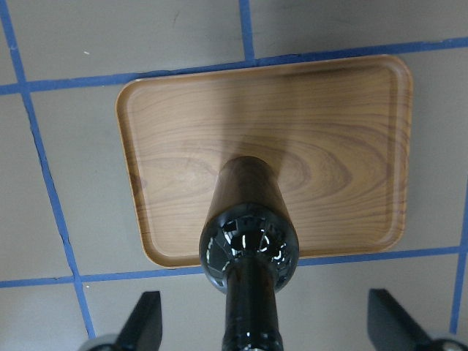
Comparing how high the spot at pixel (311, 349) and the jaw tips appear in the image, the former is lower.
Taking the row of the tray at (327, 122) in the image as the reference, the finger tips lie below it.
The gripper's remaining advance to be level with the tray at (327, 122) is 22 centimetres.
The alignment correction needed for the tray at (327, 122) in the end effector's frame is 9 centimetres right and 9 centimetres up.
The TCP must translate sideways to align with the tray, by 9 centimetres right.
